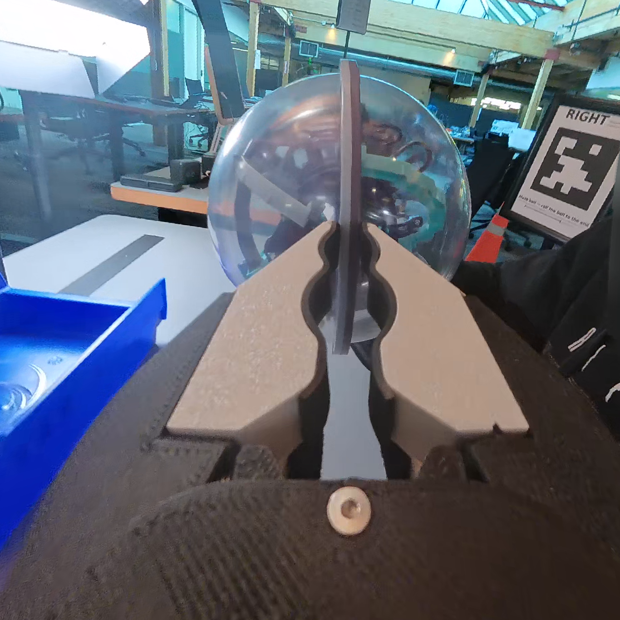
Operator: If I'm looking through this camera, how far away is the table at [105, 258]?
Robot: 73.7 centimetres
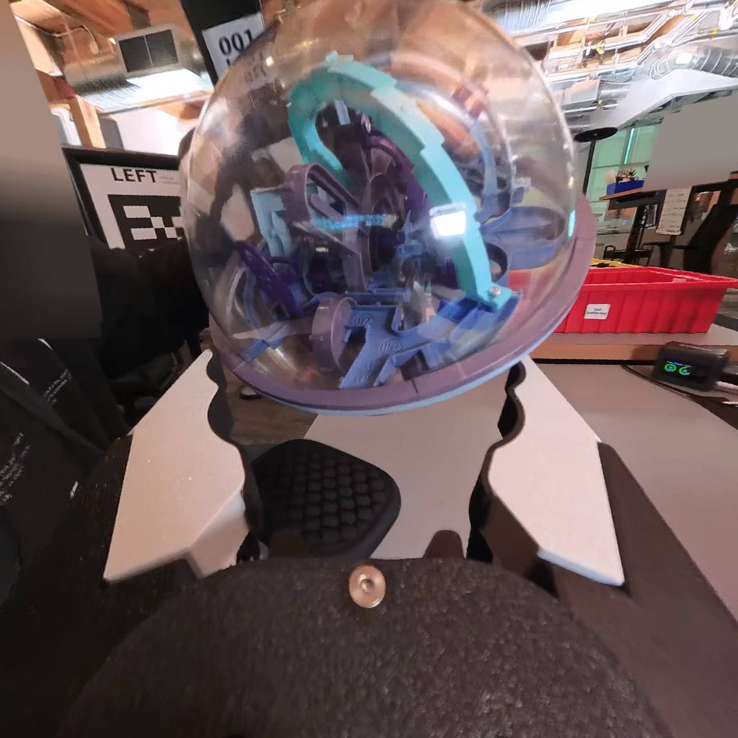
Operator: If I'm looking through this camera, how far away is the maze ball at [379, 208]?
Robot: 9.6 centimetres
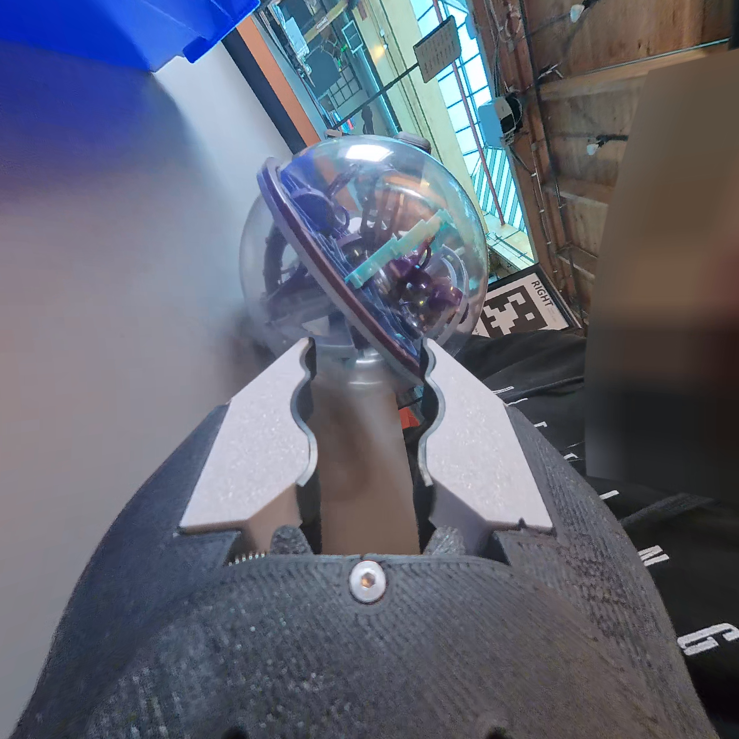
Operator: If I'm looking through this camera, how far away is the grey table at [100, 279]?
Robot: 12.6 centimetres
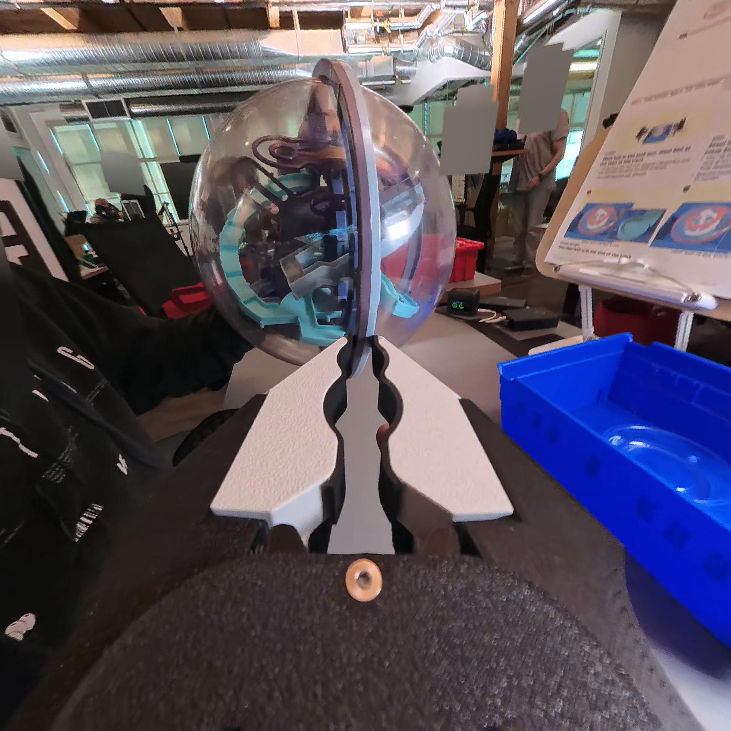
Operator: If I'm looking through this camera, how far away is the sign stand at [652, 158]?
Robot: 42.3 centimetres
